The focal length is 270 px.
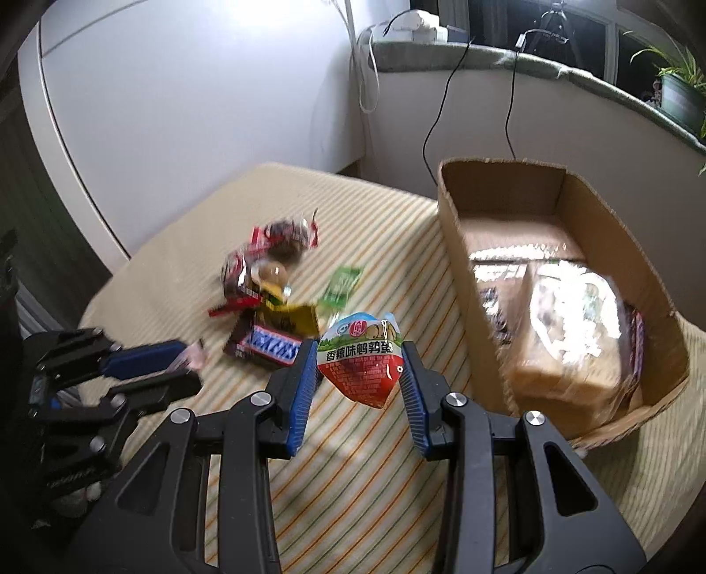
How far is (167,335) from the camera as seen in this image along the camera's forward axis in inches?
8.34

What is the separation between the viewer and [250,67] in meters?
0.35

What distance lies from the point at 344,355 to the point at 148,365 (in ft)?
0.32

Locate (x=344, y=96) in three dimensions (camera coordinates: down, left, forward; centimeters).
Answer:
(-43.2, 2.5, 54.2)

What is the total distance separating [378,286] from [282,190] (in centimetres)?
22.1

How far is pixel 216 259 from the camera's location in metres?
0.28

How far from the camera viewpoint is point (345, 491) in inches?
4.85

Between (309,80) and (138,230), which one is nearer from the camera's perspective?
(138,230)

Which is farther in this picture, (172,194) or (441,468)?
(172,194)

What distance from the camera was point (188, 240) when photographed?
12.38 inches

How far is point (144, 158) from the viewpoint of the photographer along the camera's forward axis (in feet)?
0.95

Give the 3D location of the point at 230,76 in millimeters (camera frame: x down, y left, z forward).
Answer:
(-344, 211, 331)

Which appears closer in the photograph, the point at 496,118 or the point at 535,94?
the point at 535,94

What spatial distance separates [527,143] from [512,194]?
0.28m

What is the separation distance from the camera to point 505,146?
43.6 centimetres

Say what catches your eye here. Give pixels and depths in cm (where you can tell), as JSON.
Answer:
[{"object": "yellow packet", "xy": [291, 315], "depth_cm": 19.5}, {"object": "clear-wrapped loaf", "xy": [568, 327]}, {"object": "green packet", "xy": [341, 282], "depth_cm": 22.8}, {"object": "red pouch", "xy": [362, 359], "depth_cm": 10.0}, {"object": "box", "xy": [459, 248]}]

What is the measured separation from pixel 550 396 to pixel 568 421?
3.9 centimetres

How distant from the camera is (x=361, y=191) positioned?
1.078 ft
